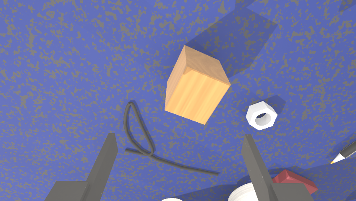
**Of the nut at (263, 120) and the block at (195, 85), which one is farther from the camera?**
The nut is farther.

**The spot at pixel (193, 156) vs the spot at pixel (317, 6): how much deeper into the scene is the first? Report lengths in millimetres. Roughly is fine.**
It's 91 millimetres farther away.

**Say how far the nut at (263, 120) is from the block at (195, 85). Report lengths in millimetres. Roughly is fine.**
~115 millimetres

